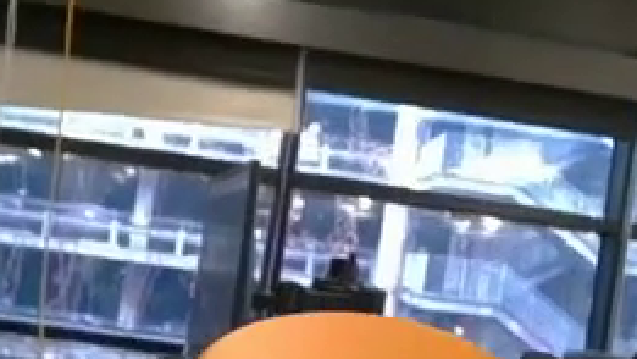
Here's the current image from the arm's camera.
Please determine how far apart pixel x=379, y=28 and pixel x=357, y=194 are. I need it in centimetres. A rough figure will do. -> 77cm.
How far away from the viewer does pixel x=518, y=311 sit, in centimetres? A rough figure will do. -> 376cm.
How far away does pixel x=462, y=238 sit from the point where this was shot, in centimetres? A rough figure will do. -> 377cm.
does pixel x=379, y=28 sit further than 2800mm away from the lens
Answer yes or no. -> Yes.
